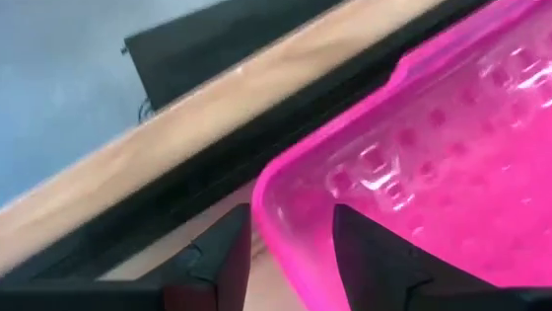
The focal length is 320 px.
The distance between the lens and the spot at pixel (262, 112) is 12.4 cm.
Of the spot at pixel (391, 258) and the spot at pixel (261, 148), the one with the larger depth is the spot at pixel (261, 148).
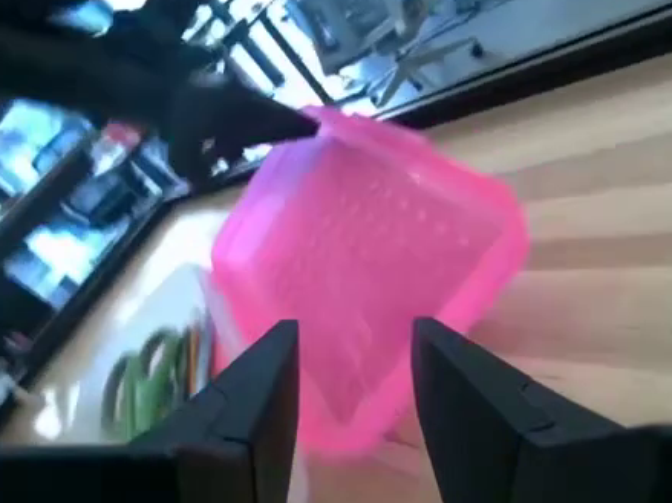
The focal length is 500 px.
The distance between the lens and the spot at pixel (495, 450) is 6.7 cm.
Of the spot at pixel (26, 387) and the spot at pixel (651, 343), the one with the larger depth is the spot at pixel (26, 387).
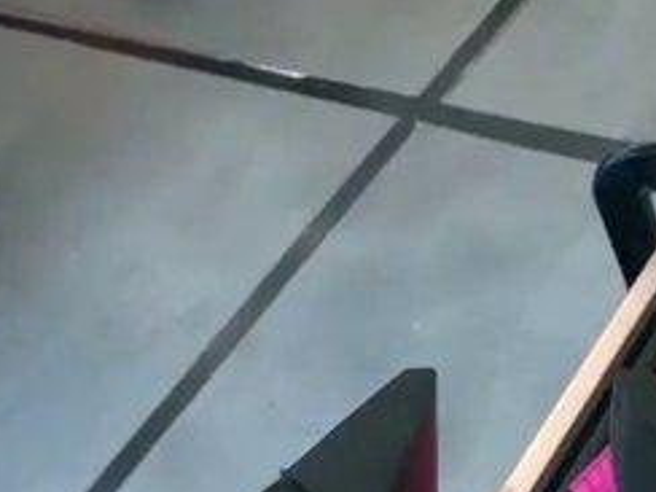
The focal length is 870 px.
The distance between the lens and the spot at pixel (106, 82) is 323.8 cm.
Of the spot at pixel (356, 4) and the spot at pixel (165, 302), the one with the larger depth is the spot at pixel (356, 4).
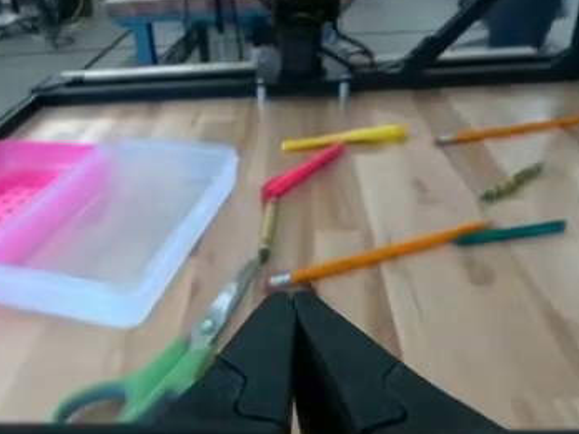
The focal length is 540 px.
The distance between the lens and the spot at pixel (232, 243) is 41.4 cm.
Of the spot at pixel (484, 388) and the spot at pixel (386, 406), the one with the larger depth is the spot at pixel (484, 388).
